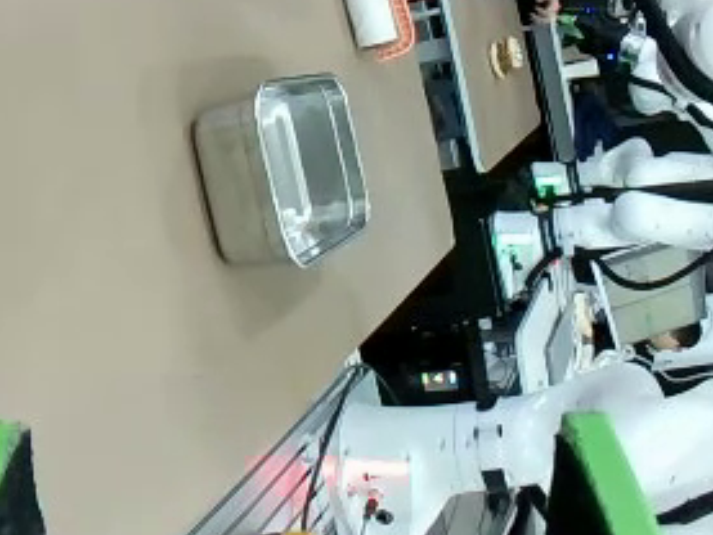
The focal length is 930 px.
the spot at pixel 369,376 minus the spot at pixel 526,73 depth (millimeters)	-1666
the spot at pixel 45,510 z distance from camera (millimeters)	421
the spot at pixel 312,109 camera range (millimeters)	703
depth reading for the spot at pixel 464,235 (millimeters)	2138
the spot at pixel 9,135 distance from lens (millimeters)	433
